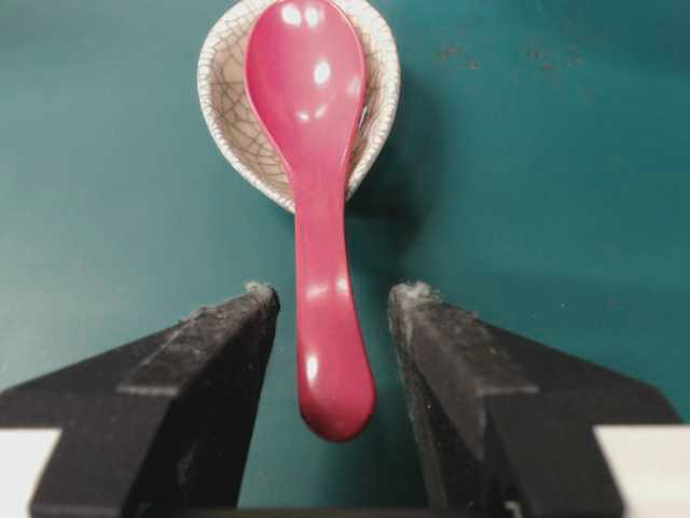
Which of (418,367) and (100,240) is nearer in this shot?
(418,367)

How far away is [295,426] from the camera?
0.649ft

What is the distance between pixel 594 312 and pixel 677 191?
0.171 ft

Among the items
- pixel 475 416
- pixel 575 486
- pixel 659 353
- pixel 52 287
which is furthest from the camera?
pixel 52 287

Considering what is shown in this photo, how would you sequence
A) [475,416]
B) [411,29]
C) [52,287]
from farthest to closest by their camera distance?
[411,29] → [52,287] → [475,416]

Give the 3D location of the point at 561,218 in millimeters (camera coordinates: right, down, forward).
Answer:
(70, -16, 222)

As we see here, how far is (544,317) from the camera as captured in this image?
0.206 meters

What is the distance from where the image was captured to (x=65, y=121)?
0.859 ft

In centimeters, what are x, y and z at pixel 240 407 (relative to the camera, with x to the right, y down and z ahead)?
(-1.9, 2.6, 13.3)

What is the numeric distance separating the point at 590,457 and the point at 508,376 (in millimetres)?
18

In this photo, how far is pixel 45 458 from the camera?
0.251ft

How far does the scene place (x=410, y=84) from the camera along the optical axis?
25.5 centimetres

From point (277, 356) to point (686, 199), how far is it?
5.39 inches

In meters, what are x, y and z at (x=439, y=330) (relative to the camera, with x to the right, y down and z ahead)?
(0.017, 0.010, 0.118)

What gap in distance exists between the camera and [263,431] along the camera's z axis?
198mm

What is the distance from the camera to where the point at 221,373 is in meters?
0.115

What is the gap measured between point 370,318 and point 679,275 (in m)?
0.093

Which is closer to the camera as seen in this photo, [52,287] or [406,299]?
[406,299]

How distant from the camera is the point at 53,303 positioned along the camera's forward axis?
0.734 feet

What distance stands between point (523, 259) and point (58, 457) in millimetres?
166

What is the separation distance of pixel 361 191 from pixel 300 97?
3.7 centimetres

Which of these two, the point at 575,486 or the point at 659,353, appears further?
the point at 659,353

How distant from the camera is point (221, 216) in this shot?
9.23 inches
